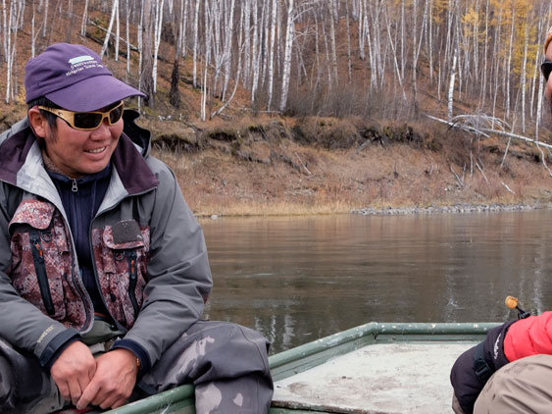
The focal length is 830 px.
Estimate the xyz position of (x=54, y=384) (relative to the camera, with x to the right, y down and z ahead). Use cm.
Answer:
(-70, 56, 268)

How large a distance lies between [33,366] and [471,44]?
148ft

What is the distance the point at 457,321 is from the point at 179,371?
16.1ft

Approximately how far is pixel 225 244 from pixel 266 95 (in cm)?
1802

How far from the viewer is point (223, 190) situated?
2492 cm

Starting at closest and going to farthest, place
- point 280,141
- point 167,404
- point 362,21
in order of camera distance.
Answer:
point 167,404
point 280,141
point 362,21

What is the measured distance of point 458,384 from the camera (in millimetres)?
2098

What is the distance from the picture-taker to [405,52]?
4355 cm

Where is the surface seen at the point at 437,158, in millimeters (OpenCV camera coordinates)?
(6130, -1839, 31153)

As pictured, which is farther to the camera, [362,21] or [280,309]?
[362,21]

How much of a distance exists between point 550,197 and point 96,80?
100 ft

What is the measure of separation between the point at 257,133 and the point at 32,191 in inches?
992

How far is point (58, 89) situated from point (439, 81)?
4054cm

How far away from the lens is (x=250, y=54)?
3491cm

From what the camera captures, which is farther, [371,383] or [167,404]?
[371,383]

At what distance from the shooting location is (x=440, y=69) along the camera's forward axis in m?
42.2

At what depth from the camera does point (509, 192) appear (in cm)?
3080

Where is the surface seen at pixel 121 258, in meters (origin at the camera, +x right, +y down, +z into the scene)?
(-0.51, 0.17, 2.75)

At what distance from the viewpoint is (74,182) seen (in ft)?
9.14

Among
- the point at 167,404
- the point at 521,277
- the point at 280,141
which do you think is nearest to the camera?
the point at 167,404

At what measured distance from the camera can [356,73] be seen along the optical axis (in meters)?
40.8

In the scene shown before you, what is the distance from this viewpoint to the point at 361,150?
2977 centimetres

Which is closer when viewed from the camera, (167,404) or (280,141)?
(167,404)
